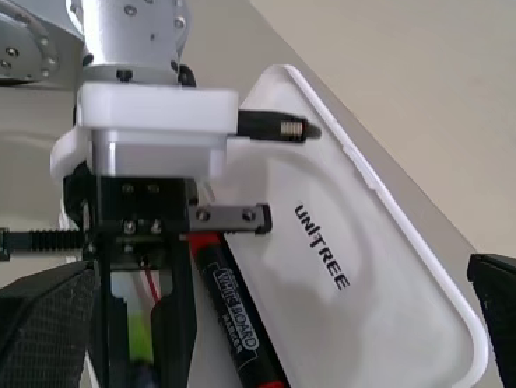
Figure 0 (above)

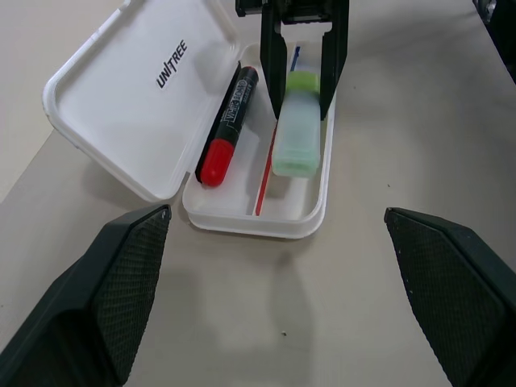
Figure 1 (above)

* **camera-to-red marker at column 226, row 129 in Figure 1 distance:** 9.0in.
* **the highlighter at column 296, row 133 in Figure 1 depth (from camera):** 7.4in.
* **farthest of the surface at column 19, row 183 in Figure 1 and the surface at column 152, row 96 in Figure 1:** The surface at column 19, row 183 in Figure 1.
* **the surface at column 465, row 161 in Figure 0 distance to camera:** 17.1in.
